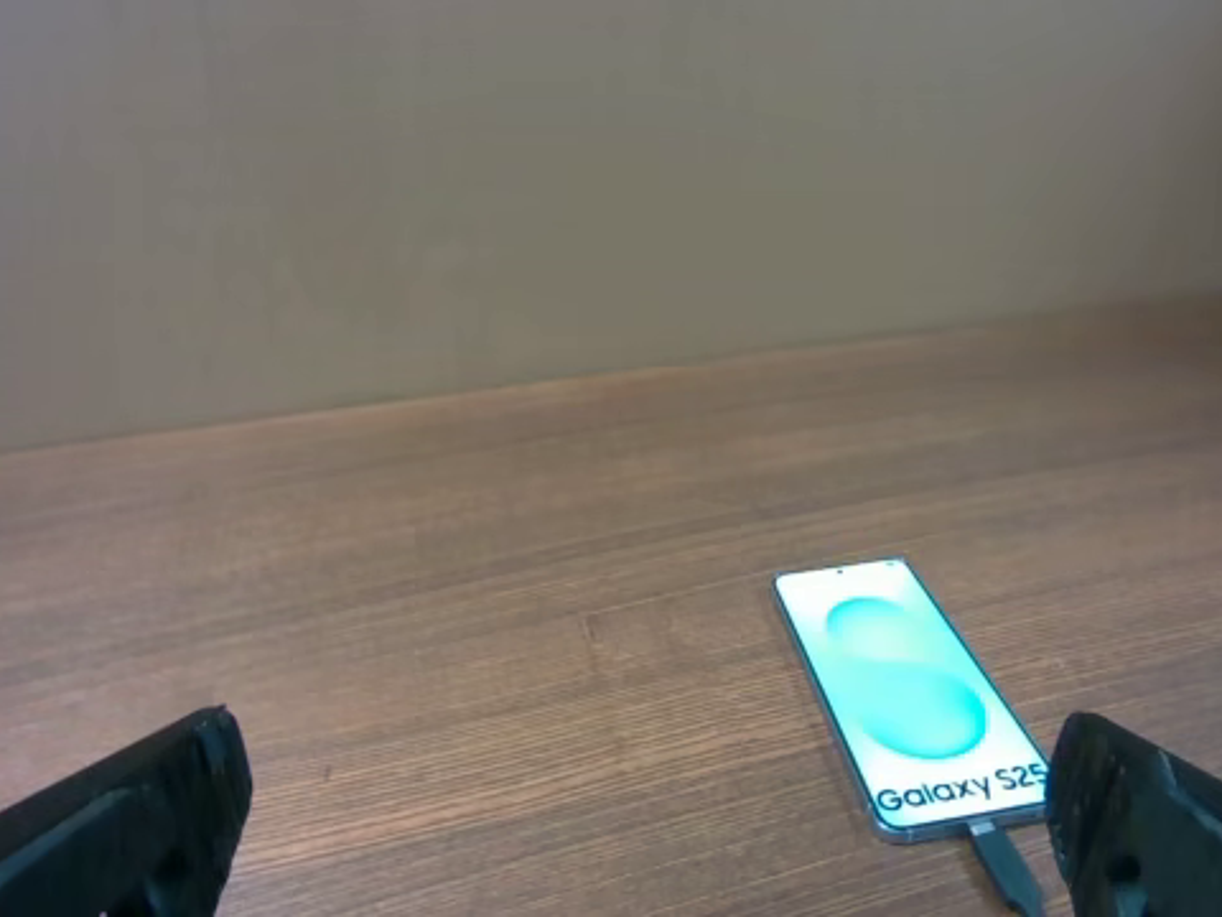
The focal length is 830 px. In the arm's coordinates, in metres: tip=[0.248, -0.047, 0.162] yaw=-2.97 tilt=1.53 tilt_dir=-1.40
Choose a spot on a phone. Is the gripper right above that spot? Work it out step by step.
Phone: at (945, 755)
Spot straight below the gripper: below the image
Offset right in the image ≈ 0.100 m
Offset up in the image ≈ 0.146 m
Image right, in the arm's axes = (cos(yaw), sin(yaw)) = (cos(-2.97), sin(-2.97)) = (-0.985, -0.171)
Image up, in the arm's axes = (-sin(yaw), cos(yaw)) = (0.171, -0.985)
Move = offset right × image right + offset up × image up = 0.100 × (-0.985, -0.171) + 0.146 × (0.171, -0.985) = (-0.074, -0.161) m
New position = tip + move = (0.248, -0.047) + (-0.074, -0.161) = (0.174, -0.208) m
Length of the move = √((-0.074)² + (-0.161)²) = 0.177 m
Lined up (within 0.02 m)? 0.177 ≥ 0.02, so no
